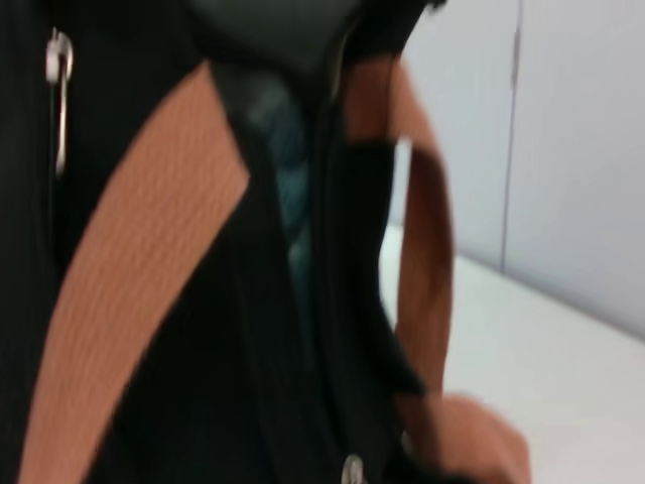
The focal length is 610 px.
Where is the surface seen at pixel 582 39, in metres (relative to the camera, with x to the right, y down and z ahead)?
(0.196, -0.158, 0.479)

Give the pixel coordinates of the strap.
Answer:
(141, 291)

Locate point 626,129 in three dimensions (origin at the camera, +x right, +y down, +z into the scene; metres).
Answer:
(0.225, -0.086, 0.467)

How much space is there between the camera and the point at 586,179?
1.665 feet

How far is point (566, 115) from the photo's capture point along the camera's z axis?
0.506 m

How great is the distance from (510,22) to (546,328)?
0.878 ft

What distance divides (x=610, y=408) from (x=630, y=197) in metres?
0.162

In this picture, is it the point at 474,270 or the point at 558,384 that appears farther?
the point at 474,270

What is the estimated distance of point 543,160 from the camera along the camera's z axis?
537 mm

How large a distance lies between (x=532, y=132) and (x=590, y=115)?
0.186ft

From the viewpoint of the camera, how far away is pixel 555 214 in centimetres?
54.1

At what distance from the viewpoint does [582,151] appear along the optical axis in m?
0.503

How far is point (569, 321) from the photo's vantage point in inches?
21.78

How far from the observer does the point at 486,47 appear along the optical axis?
1.821 ft

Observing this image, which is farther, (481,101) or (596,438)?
(481,101)

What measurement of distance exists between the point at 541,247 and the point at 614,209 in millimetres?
83

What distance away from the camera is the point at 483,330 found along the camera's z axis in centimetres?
54.9
